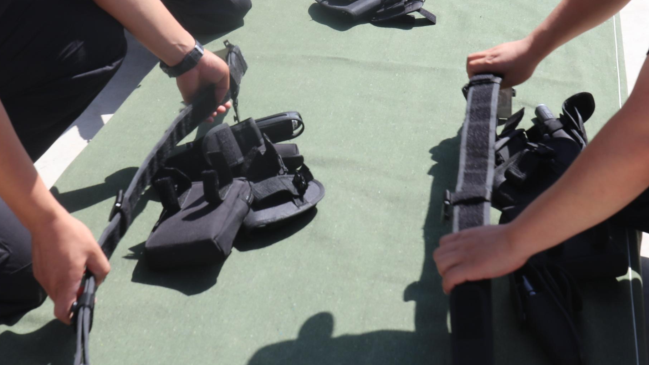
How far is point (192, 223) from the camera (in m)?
2.166
